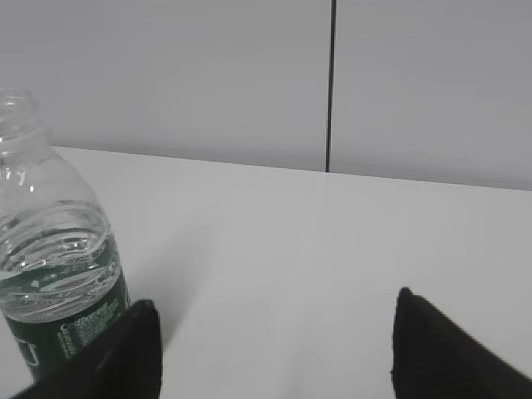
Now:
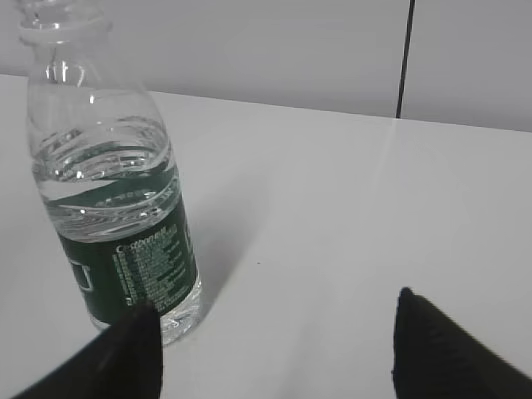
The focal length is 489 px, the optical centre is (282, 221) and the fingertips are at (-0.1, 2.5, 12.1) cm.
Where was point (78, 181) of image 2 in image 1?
[23, 268]
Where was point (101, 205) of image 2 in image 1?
[46, 289]
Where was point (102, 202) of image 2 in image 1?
[47, 285]
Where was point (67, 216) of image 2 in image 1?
[13, 299]
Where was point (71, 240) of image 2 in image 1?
[17, 321]
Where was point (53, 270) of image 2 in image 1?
out of view
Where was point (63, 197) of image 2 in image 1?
[8, 278]
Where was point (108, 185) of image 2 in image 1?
[52, 268]
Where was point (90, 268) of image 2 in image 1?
[36, 346]
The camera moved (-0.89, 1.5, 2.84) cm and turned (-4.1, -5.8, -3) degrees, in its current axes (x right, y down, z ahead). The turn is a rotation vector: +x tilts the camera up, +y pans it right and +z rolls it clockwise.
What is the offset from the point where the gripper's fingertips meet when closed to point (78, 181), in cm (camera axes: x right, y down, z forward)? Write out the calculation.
Match in image 1: (23, 268)
Lens distortion: small
Without the rotation = (23, 268) rotated by (4.1, 5.8, 3) degrees = (83, 220)
Parallax in y = 220 - 181 = 39 px
Pixels from centre = 220 - 221 = -1 px
Depth = (focal length * move down - pixels from centre * move ahead) / parallax = (489 * 1.5 - (-1) * 2.84) / 39 = (733.5 - (-2.84)) / 39 = 736.34 / 39 = 18.9 cm
Right of the camera = (x - centre x) * depth / focal length = (78 - 282) * 18.9 / 489 = -7.9 cm
Down from the camera = (y - centre y) * depth / focal length = (181 - 221) * 18.9 / 489 = -1.5 cm
From the fingertips = (right, down, depth) - fingertips = (-7.9, -1.5, 18.9) - (-0.1, 2.5, 12.1) = (-7.8, -4.0, 6.8) cm
Between the fingers? no
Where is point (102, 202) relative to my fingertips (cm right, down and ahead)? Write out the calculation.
Match in image 1: (47, 285)
Lens distortion: small
Without the rotation = (47, 285) rotated by (4.1, 5.8, 3) degrees = (104, 237)
Parallax in y = 237 - 202 = 35 px
Pixels from centre = 237 - 221 = 16 px
Depth = (focal length * move down - pixels from centre * move ahead) / parallax = (489 * 1.5 - 16 * 2.84) / 35 = (733.5 - 45.44) / 35 = 688.06 / 35 = 19.7 cm
Right of the camera = (x - centre x) * depth / focal length = (102 - 282) * 19.7 / 489 = -7.3 cm
Down from the camera = (y - centre y) * depth / focal length = (202 - 221) * 19.7 / 489 = -0.8 cm
From the fingertips = (right, down, depth) - fingertips = (-7.3, -0.8, 19.7) - (-0.1, 2.5, 12.1) = (-7.2, -3.3, 7.6) cm
Between the fingers? no
